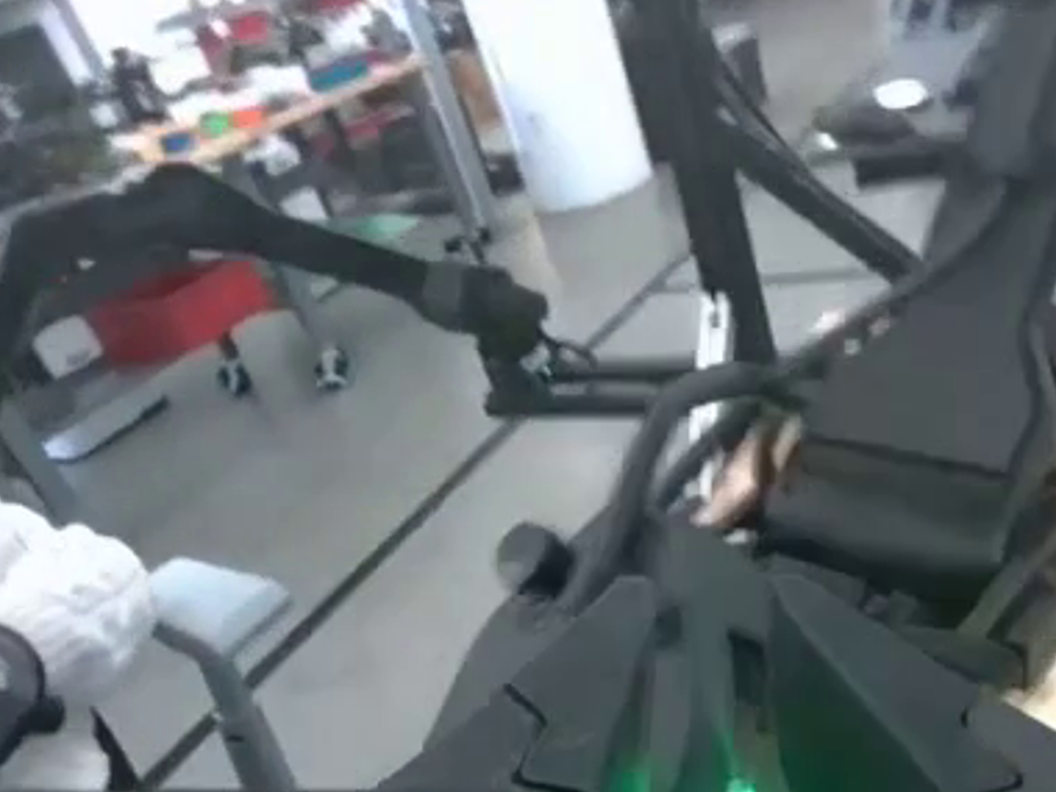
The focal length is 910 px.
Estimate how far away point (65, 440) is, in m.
3.655
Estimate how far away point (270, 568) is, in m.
2.522
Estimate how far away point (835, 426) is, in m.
0.234
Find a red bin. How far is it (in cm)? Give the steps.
Pixel: (187, 307)
Edges: (101, 344), (263, 276)
Span in the image = sqrt((263 - 101)**2 + (344 - 276)**2) = 176 px
Real span ~ 62.9 cm
Distance = focal length * real span / span in the image = 910 * 62.9 / 176 = 325.2 cm
